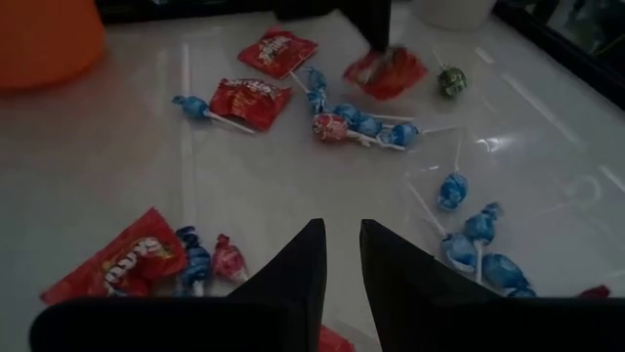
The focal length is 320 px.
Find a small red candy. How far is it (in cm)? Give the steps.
Position in the image: (229, 262)
Edge pixels: (214, 255), (244, 262)
Span in the image = sqrt((244 - 214)**2 + (262 - 255)**2) = 31 px
Physical span ~ 2.1 cm
Depth = focal length * physical span / span in the image = 320 * 2.1 / 31 = 21.7 cm
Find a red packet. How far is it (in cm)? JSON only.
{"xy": [142, 257], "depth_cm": 19.6}
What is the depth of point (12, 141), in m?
0.288
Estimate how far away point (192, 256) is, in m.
0.207
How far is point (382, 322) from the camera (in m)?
0.082
